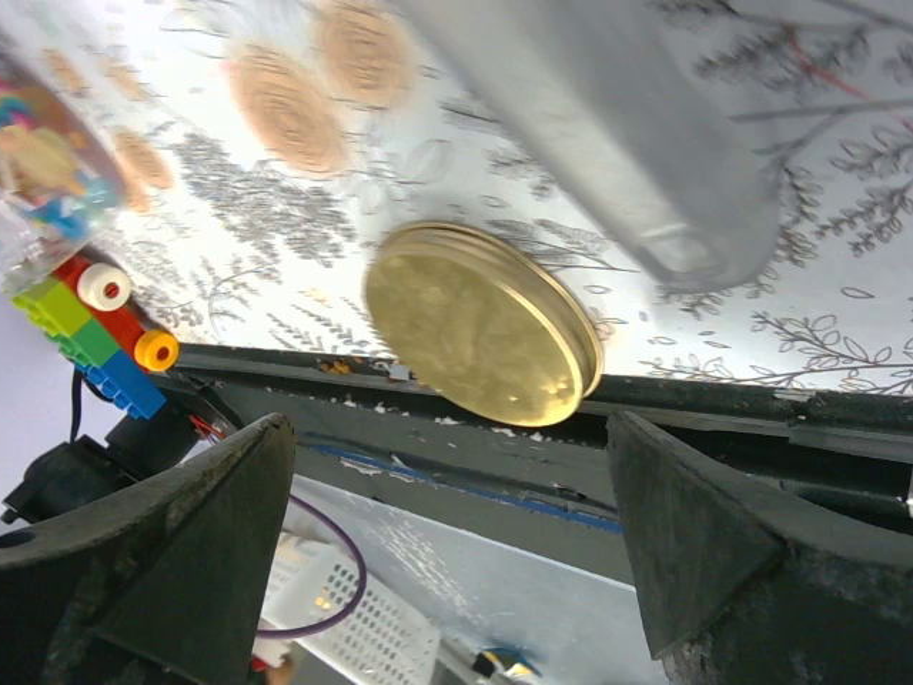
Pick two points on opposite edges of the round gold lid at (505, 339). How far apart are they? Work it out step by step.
Actual span ≈ 7.8 cm
Opposite edges: (379, 255), (586, 393)
Apparent span = √((586 - 379)² + (393 - 255)²) = 249 px
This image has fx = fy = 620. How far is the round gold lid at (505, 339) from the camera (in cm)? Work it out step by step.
Distance = focal length · actual span / apparent span = 620 · 7.8 / 249 = 19.4 cm
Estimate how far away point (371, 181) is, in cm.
18.7
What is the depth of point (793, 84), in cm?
10.6
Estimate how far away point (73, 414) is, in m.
0.55
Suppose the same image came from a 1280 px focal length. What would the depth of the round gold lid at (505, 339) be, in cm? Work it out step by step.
Distance = focal length · actual span / apparent span = 1280 · 7.8 / 249 = 40.1 cm
